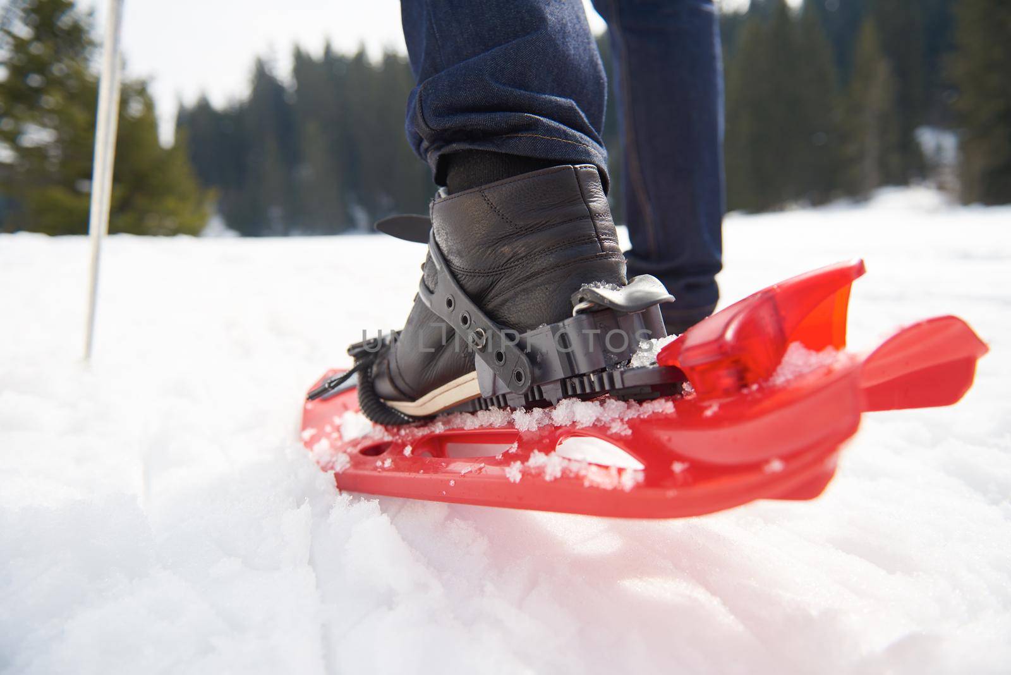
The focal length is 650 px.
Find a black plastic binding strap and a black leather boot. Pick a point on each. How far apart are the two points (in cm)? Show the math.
Black plastic binding strap: pixel (476, 325), depth ≈ 50.8 cm
Black leather boot: pixel (500, 278), depth ≈ 49.6 cm
Gap across the image ≈ 4.1 cm
Depth gap = 50.8 - 49.6 = 1.2 cm
Straight-line distance = √(gap across the image² + depth gap²) = √(4.1² + 1.2²) = 4.3 cm
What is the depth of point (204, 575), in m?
0.443
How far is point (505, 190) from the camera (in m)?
0.475
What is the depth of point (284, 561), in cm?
45.5
